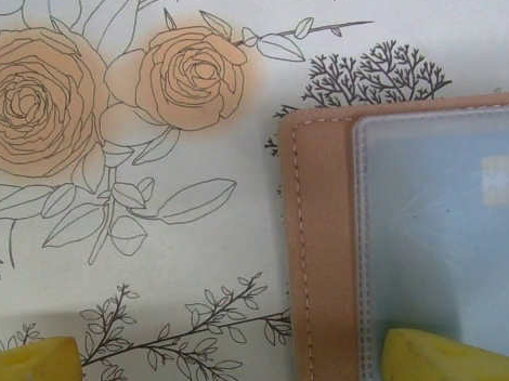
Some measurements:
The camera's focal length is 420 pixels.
The Euclidean distance from the gripper fingertips to the tan wallet near (x=317, y=157) is 2 inches.
